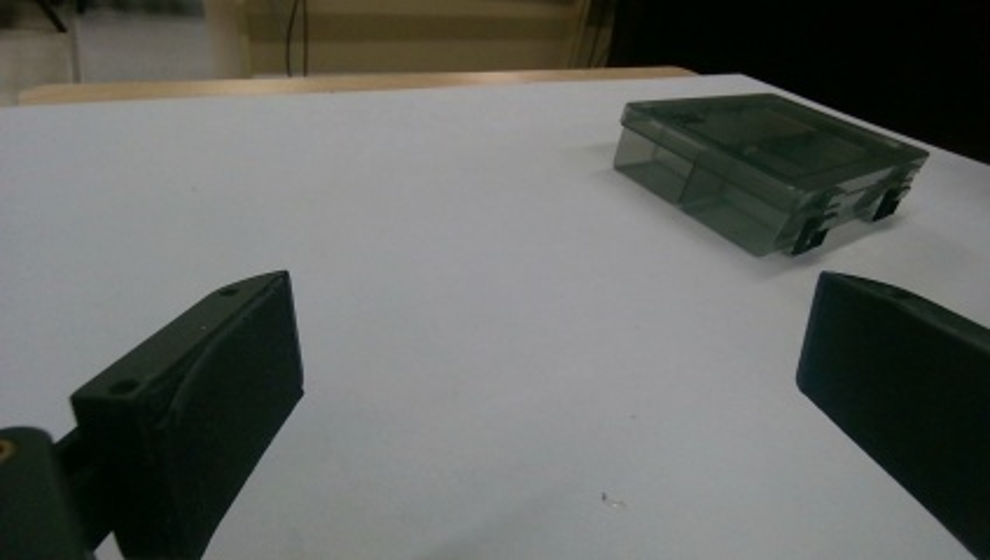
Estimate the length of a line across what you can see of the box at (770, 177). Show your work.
Physical size: about 20.5 cm
Endpoints: (622, 122), (881, 218)
Size in pixels = sqrt((881 - 622)^2 + (218 - 122)^2) = 276 px
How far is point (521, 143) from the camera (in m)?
0.383
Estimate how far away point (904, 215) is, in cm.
39.2
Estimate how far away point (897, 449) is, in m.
0.079
